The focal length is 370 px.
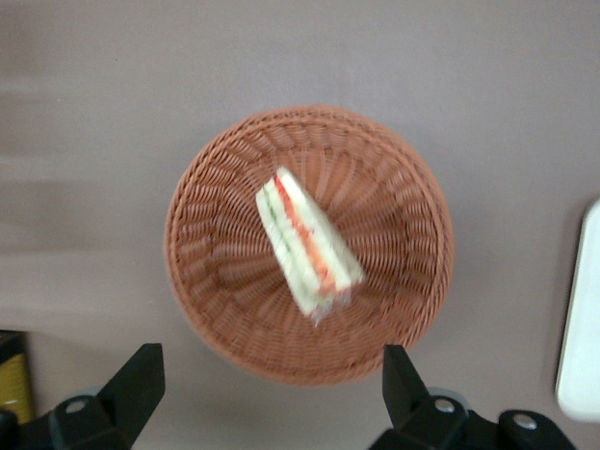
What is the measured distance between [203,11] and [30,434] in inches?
15.95

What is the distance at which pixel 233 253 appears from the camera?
42.8cm

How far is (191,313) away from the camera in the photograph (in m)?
0.40

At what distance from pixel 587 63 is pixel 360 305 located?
33.9 cm

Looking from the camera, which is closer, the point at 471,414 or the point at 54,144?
the point at 471,414

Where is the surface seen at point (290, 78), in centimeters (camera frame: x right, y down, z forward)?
(-1.0, -15.5, 39.8)

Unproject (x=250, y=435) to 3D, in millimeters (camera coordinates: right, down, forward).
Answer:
(-65, 278, 489)

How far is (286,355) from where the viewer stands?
1.391 feet

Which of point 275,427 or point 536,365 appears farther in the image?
point 275,427

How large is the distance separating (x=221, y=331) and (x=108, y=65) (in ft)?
1.05

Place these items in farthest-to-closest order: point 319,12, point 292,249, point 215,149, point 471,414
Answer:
1. point 319,12
2. point 215,149
3. point 292,249
4. point 471,414

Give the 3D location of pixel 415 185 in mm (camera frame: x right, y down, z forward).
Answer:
(112, -38, 360)

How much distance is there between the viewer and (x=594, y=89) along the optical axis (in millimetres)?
375

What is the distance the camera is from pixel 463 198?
40.7cm

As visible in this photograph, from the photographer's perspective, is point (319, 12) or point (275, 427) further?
point (275, 427)

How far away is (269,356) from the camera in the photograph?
0.42 m

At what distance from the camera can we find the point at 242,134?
0.36 metres

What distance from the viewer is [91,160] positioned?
0.43 metres

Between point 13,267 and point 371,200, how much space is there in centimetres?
44.7

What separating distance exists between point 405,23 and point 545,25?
13.6cm

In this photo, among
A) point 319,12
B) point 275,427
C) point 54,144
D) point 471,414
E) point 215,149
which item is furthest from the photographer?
point 275,427

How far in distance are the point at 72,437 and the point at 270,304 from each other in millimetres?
347

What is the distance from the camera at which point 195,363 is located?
47.5cm
